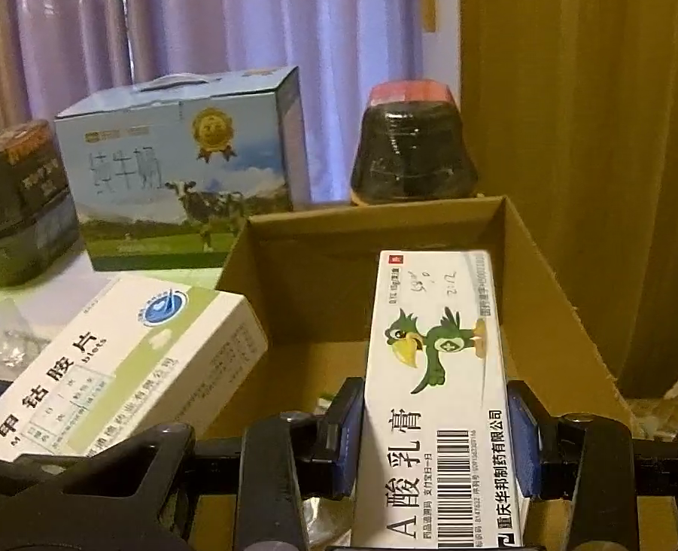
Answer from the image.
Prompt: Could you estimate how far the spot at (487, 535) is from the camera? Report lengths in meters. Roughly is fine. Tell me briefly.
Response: The depth of the spot at (487, 535) is 0.10 meters.

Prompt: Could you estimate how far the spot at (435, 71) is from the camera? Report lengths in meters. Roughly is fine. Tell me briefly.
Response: The depth of the spot at (435, 71) is 1.02 meters.

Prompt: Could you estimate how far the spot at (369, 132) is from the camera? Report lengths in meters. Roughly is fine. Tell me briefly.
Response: The depth of the spot at (369, 132) is 0.53 meters.

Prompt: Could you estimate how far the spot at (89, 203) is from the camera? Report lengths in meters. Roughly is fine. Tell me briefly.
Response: The depth of the spot at (89, 203) is 0.61 meters.

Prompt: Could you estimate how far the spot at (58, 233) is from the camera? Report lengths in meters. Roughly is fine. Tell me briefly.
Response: The depth of the spot at (58, 233) is 0.70 meters.

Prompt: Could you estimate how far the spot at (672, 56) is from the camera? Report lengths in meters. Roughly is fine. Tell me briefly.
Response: The depth of the spot at (672, 56) is 0.62 meters.

